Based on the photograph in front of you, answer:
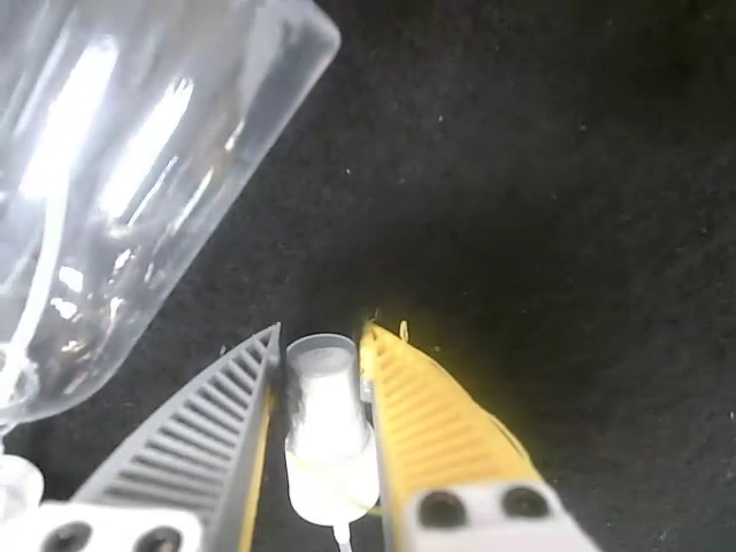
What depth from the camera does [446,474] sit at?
0.087 meters

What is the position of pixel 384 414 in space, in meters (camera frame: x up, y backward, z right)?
(-0.028, -0.103, 0.006)

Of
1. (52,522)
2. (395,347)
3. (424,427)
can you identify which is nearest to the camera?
(52,522)

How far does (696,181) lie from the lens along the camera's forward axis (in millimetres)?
122

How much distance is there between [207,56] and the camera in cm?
10.7

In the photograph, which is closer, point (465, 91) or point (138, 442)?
point (138, 442)

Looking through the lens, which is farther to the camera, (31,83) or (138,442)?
(31,83)

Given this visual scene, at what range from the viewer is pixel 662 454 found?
0.509 ft

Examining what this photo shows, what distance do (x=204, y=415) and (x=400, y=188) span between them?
0.065m

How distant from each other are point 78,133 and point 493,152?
9.2 cm

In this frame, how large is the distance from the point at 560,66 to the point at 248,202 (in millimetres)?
75

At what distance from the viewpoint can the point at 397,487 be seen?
0.086 m

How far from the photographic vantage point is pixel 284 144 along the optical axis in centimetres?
11.7

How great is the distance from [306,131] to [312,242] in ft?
0.086

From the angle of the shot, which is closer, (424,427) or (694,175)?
(424,427)

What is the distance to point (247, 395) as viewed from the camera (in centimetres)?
10.8

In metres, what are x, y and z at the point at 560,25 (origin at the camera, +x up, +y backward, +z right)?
(0.050, -0.109, 0.042)

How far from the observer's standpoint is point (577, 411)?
0.486 ft

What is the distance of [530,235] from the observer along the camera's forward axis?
0.416ft

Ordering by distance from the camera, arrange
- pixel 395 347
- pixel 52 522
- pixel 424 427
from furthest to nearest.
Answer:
1. pixel 395 347
2. pixel 424 427
3. pixel 52 522

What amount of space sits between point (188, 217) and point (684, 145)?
11.5cm

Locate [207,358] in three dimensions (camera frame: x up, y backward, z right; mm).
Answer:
(-23, -140, -40)

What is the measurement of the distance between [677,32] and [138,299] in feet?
0.446
